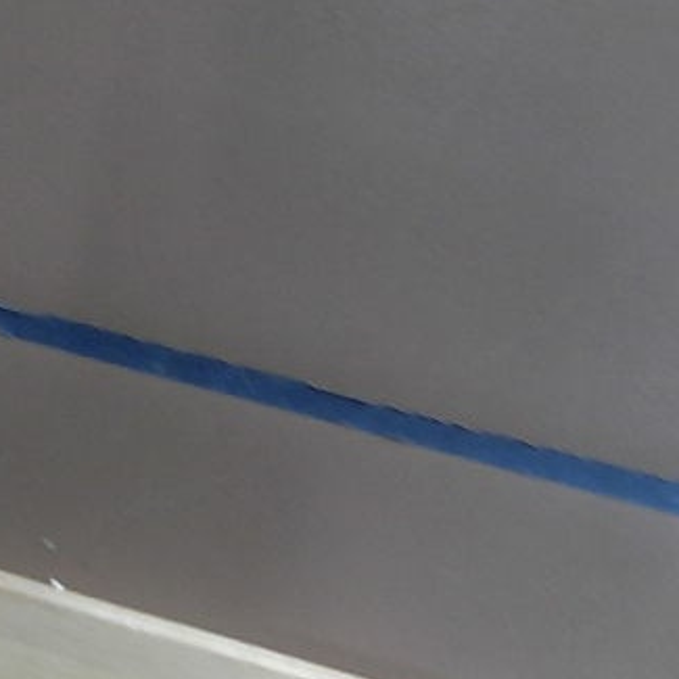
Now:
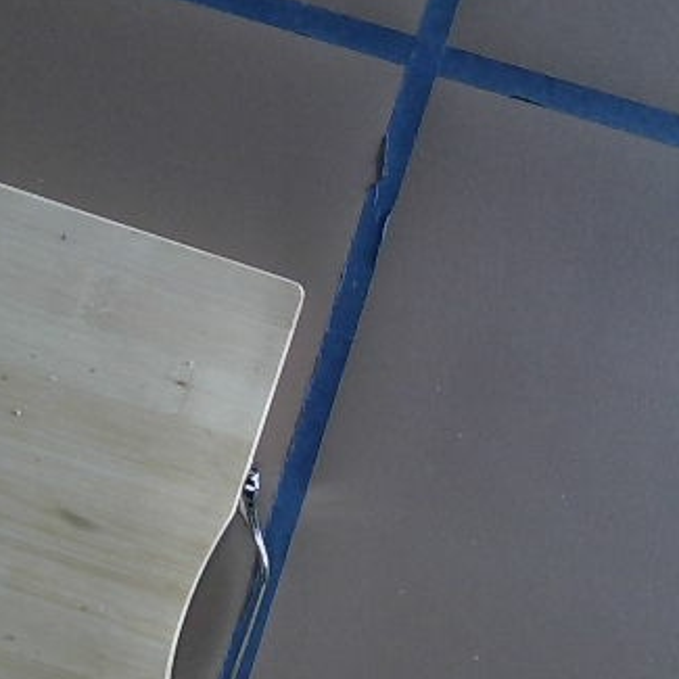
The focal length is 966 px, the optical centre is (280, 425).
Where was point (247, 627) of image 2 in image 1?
out of view
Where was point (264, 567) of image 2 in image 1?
out of view
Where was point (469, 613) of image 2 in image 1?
out of view
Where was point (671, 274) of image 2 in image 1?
out of view
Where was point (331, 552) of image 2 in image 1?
out of view
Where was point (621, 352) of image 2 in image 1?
out of view
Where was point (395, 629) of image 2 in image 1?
out of view
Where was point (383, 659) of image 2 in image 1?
out of view
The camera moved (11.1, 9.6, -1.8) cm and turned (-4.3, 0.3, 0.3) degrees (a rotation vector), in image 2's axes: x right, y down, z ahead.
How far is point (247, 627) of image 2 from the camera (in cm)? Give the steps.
In image 1: out of view, so can't triangulate
Estimated depth ≈ 34.3 cm
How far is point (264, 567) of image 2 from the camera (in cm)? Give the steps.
In image 1: out of view, so can't triangulate
Estimated depth ≈ 34.1 cm
